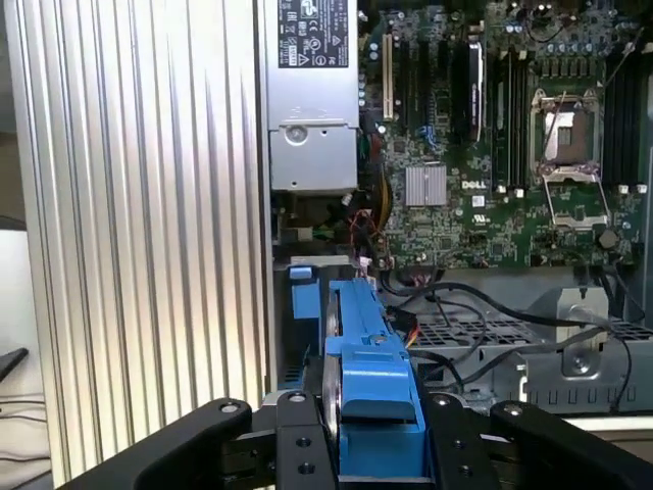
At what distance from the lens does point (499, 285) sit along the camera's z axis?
1.526 ft

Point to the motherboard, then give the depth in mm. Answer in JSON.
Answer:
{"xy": [491, 154], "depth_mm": 442}

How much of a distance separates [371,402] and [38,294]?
1.032 ft

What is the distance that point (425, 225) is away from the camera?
0.451 meters

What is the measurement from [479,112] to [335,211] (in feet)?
0.526

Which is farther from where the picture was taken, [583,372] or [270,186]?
[583,372]

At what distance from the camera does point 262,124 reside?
293mm

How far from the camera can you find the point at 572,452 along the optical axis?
3.47 inches

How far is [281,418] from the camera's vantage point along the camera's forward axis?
0.097 m

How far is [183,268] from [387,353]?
9.15 inches

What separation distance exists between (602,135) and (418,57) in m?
0.221

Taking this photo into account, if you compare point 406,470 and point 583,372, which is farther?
point 583,372

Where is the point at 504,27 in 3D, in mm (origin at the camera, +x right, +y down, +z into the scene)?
(192, -240, 430)

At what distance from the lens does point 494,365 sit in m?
0.373

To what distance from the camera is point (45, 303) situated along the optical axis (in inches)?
12.17

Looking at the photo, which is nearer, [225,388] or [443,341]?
[225,388]

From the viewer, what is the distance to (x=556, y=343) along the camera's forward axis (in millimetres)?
377

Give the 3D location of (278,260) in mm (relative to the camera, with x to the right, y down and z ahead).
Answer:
(-37, 8, 316)
